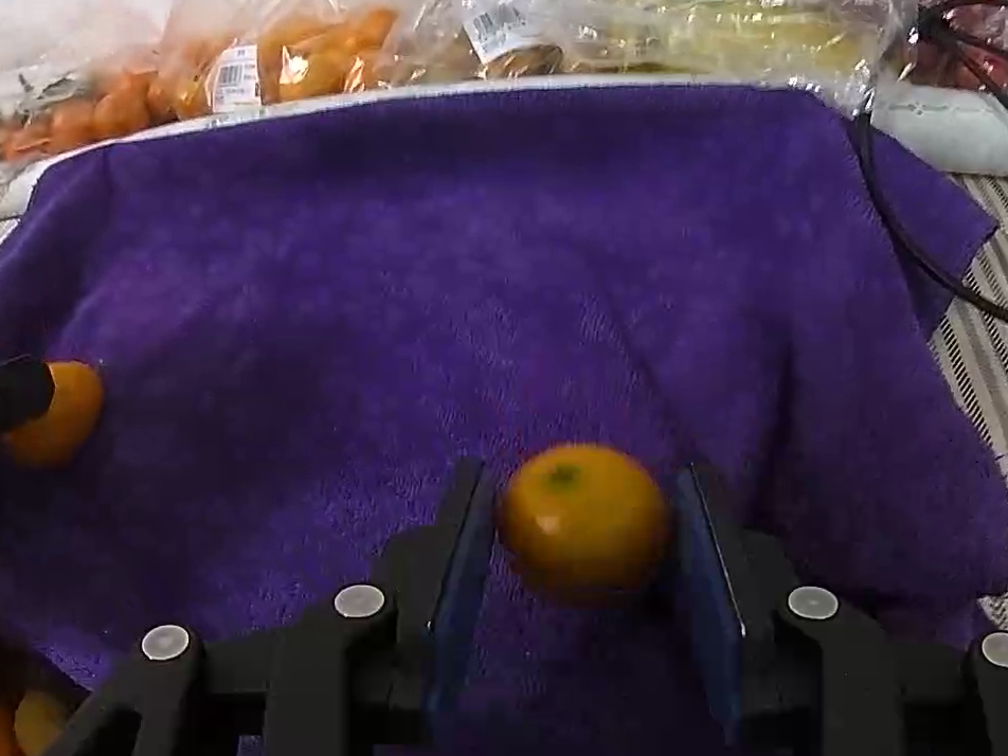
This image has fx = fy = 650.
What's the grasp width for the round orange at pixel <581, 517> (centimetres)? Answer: 2.9
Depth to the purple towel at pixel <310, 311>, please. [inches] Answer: 7.9
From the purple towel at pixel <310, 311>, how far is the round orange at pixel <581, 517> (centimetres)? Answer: 13.4
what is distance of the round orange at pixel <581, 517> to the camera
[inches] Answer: 4.2
